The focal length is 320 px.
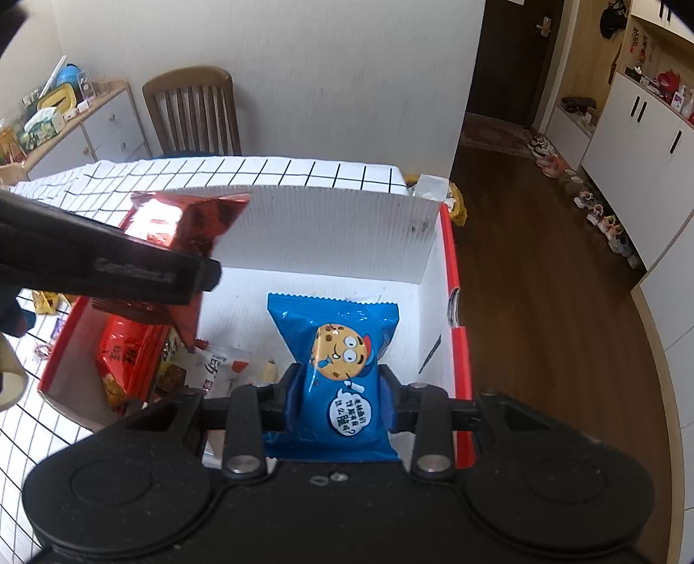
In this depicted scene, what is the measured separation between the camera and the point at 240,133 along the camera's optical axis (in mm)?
1065

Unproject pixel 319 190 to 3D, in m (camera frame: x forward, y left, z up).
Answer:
(0.246, 0.017, 0.084)

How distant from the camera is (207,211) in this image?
15.8 centimetres

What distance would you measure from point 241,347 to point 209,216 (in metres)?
0.149

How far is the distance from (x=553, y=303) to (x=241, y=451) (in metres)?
1.466

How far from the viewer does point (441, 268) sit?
0.733 feet

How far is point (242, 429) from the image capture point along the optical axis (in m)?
0.069

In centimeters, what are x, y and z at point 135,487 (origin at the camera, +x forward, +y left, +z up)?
(4.2, 3.7, -3.5)

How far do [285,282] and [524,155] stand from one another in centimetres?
234.1

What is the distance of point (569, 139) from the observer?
5.605ft

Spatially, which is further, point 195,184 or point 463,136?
point 463,136

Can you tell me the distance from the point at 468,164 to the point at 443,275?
189.1 centimetres

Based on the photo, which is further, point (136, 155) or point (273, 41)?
point (136, 155)

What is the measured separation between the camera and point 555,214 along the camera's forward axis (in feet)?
5.069

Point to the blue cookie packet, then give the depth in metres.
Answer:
(338, 368), 0.120 metres

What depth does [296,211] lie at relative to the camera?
264 mm

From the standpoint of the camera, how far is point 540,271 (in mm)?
1287

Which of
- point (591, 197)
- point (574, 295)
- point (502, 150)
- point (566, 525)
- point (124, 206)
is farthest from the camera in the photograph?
point (502, 150)
